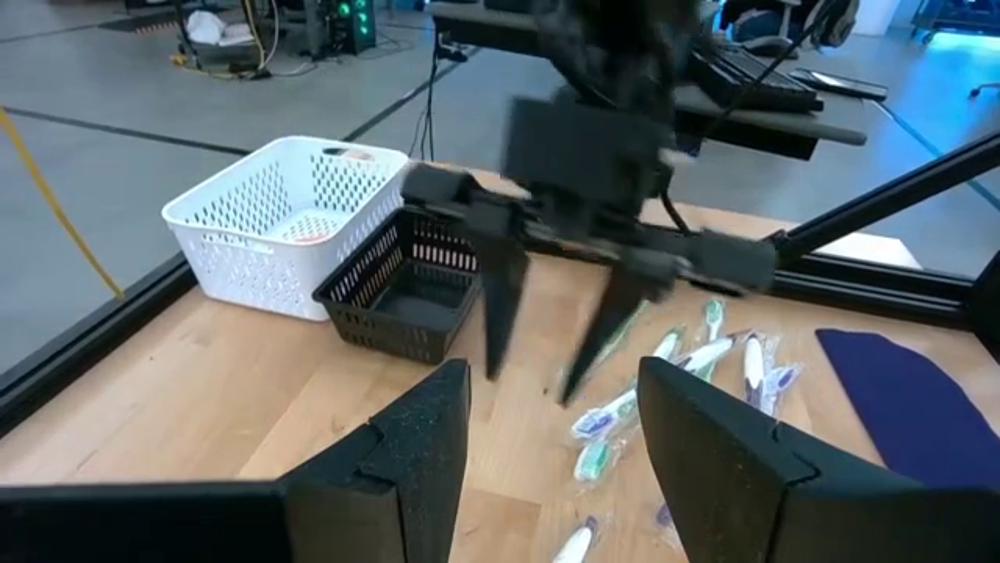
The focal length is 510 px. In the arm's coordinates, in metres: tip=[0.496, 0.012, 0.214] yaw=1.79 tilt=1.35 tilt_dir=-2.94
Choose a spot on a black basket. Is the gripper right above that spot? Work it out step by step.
Black basket: at (397, 296)
Where the gripper would land: below the picture
Gap right in the picture ~ -0.094 m
Gap up in the picture ~ 0.306 m
Picture right, in the arm's axes = (cos(yaw), sin(yaw)) = (cos(1.79), sin(1.79)) = (-0.217, 0.976)
Picture up, in the arm's axes = (-sin(yaw), cos(yaw)) = (-0.976, -0.217)
Move = gap right * picture right + gap up * picture up = -0.094 * (-0.217, 0.976) + 0.306 * (-0.976, -0.217) = (-0.278, -0.158) m
Goal = tip + move = (0.496, 0.012) + (-0.278, -0.158) = (0.218, -0.146) m
Distance to move = sqrt((-0.278)**2 + (-0.158)**2) = 0.320 m
Lined up (within 0.02 m)? 0.320 >= 0.02, so no
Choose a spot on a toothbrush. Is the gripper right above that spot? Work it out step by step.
Toothbrush: at (713, 307)
Where the gripper would land: below the picture
Gap right in the picture ~ 0.200 m
Gap up in the picture ~ 0.305 m
Picture right, in the arm's axes = (cos(yaw), sin(yaw)) = (cos(1.79), sin(1.79)) = (-0.217, 0.976)
Picture up, in the arm's axes = (-sin(yaw), cos(yaw)) = (-0.976, -0.217)
Move = gap right * picture right + gap up * picture up = 0.200 * (-0.217, 0.976) + 0.305 * (-0.976, -0.217) = (-0.341, 0.129) m
Goal = tip + move = (0.496, 0.012) + (-0.341, 0.129) = (0.155, 0.141) m
Distance to move = sqrt((-0.341)**2 + 0.129**2) = 0.365 m
Lined up (within 0.02 m)? 0.365 >= 0.02, so no
